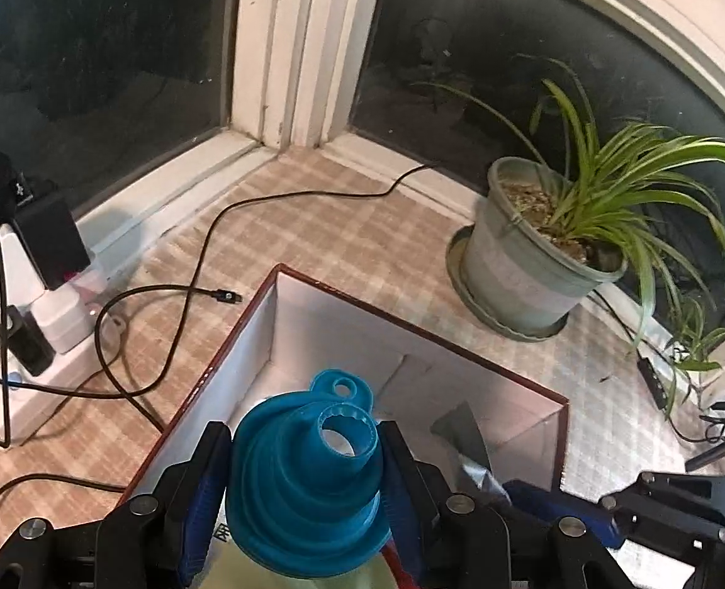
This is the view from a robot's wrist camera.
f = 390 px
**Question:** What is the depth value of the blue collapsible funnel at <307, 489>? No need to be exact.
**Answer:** The blue collapsible funnel at <307, 489> lies at roughly 4 inches from the camera.

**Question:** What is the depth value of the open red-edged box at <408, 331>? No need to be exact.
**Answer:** The open red-edged box at <408, 331> lies at roughly 8 inches from the camera.

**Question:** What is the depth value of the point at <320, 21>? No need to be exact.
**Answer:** The point at <320, 21> lies at roughly 14 inches from the camera.

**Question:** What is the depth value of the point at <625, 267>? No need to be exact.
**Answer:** The point at <625, 267> lies at roughly 12 inches from the camera.

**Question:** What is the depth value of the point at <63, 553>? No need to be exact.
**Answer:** The point at <63, 553> lies at roughly 2 inches from the camera.

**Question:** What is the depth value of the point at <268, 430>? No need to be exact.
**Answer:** The point at <268, 430> lies at roughly 4 inches from the camera.

